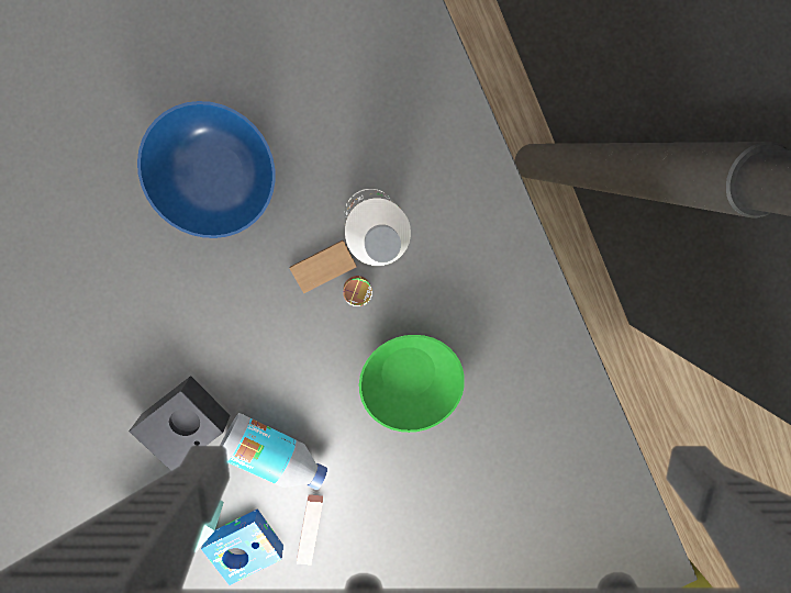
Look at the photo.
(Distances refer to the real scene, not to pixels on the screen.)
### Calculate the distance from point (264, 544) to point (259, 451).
About 157 millimetres

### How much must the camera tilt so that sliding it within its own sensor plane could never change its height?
About 17 degrees

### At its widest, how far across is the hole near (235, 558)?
About 35 millimetres

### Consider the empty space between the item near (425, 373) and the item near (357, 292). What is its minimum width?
About 52 millimetres

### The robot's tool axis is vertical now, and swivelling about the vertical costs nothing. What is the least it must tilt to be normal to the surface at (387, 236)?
About 0 degrees

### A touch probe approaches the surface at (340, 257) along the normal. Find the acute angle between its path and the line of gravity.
About 0 degrees

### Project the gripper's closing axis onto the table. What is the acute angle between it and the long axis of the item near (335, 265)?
About 26 degrees

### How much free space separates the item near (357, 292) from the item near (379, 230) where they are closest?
About 44 millimetres

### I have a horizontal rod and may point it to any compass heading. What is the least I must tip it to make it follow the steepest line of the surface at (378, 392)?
About 46 degrees

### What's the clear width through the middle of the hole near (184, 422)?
About 36 millimetres

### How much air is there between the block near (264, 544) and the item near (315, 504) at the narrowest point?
About 21 millimetres

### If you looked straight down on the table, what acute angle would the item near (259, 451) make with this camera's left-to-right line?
About 32 degrees

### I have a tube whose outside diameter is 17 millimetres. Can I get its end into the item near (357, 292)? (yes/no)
Yes

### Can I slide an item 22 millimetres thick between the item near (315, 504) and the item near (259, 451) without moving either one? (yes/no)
Yes

